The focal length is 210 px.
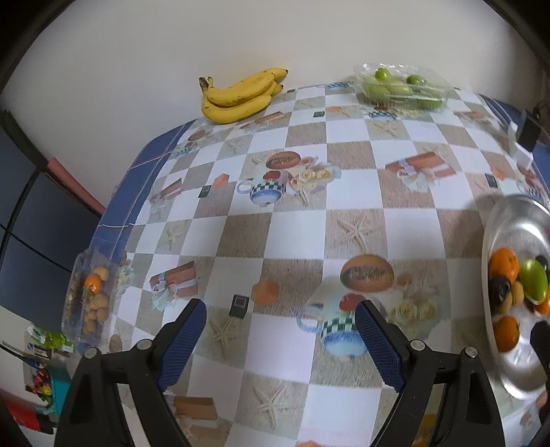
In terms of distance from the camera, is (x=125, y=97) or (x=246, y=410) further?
(x=125, y=97)

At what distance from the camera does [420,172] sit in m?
0.219

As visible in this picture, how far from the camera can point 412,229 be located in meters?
0.195

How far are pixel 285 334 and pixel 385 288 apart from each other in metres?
0.107

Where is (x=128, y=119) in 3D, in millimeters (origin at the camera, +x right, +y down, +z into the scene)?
(-538, -443, 519)

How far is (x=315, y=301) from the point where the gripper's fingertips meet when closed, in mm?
79

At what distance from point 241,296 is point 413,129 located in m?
0.355

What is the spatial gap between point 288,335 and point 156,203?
0.359m

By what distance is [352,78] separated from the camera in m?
0.371

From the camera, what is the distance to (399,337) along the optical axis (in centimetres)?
7.3

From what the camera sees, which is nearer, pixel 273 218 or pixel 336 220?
pixel 336 220

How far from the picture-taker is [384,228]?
0.207 metres

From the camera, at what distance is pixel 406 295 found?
0.557 ft

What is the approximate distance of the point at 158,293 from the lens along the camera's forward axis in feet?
0.873

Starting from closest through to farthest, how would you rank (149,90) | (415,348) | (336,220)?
(415,348) → (336,220) → (149,90)

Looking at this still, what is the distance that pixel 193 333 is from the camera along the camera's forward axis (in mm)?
91

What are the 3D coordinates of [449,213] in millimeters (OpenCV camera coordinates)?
(199, -34, 185)

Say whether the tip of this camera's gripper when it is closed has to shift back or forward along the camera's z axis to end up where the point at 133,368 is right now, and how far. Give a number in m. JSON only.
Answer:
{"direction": "back", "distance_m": 0.077}

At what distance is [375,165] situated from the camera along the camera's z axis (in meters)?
0.245

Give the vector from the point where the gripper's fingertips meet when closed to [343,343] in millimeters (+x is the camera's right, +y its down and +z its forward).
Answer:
(59, 57, 40)

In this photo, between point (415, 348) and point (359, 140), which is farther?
point (359, 140)

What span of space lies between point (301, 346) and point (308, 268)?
0.261 feet

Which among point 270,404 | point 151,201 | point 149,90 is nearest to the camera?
point 270,404

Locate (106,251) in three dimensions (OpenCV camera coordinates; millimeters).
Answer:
(-416, 21, 384)

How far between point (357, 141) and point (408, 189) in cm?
11.3

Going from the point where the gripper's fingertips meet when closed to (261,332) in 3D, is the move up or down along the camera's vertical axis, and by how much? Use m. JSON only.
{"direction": "down", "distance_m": 0.056}

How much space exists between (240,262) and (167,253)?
13.8 centimetres
